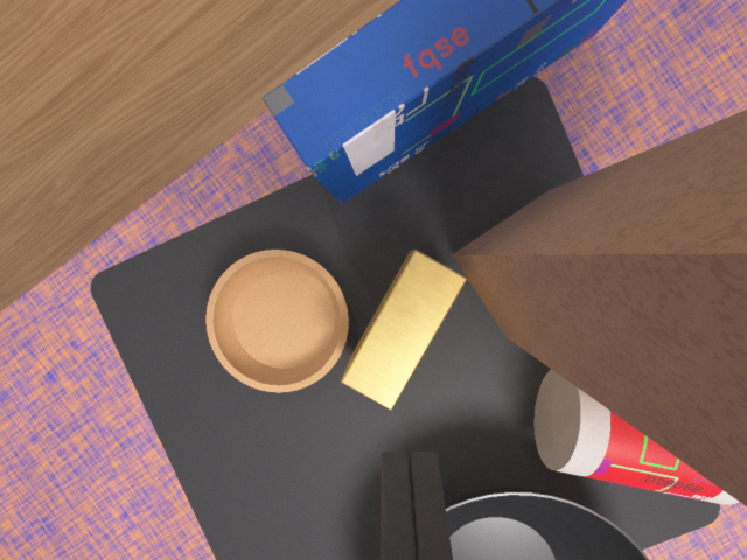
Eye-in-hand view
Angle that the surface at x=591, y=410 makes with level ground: 30°
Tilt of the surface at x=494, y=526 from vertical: 90°
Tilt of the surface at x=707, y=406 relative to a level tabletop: 90°
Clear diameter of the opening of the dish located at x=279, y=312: 7.8cm
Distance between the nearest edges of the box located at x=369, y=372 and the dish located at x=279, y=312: 0.6cm
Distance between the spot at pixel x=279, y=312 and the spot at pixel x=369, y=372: 8.2cm
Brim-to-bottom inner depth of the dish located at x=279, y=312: 1.6cm
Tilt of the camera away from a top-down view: 4°
